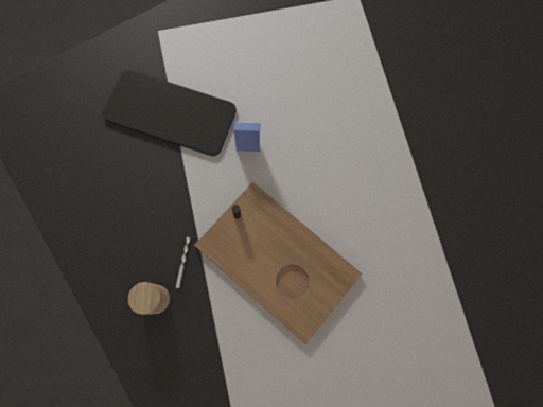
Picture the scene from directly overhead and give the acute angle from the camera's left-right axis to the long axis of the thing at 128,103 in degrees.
19 degrees.

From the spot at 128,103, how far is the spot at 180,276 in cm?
22.5 cm.

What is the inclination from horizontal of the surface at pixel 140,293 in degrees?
0 degrees.

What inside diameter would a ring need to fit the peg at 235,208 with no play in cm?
0.9 cm.

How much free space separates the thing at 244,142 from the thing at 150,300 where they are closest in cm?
18.4 cm.

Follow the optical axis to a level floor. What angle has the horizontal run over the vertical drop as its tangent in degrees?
14 degrees.

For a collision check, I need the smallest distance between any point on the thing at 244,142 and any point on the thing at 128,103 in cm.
1.4 cm.

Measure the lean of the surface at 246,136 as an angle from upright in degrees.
1 degree.

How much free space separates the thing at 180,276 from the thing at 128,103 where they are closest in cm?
10.4 cm.

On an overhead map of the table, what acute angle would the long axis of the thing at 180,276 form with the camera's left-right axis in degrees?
80 degrees.

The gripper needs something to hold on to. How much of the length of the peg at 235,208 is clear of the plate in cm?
3.3 cm.

